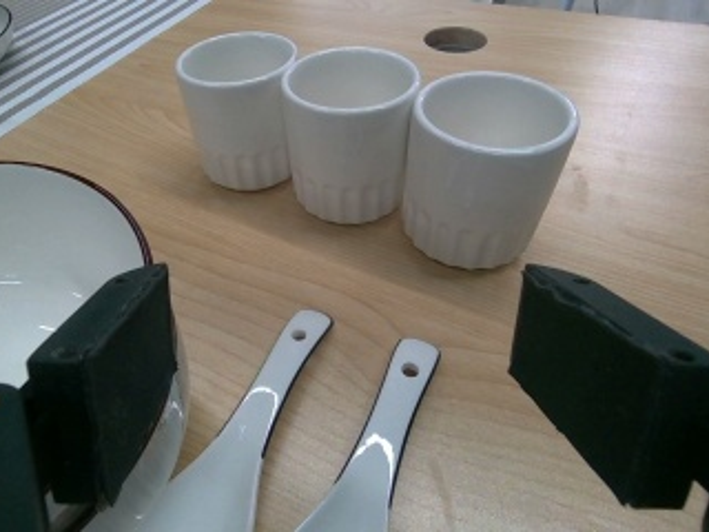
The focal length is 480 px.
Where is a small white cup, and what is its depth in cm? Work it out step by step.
Position in the image: (495, 123)
Opposite edges: (471, 266), (503, 74)
Apparent span = sqrt((503 - 471)**2 + (266 - 74)**2) = 195 px
Real span ~ 8.5 cm
Distance = focal length * real span / apparent span = 480 * 8.5 / 195 = 20.9 cm
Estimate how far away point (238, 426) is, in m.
0.170
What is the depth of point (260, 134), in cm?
24.4
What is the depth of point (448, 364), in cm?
19.4
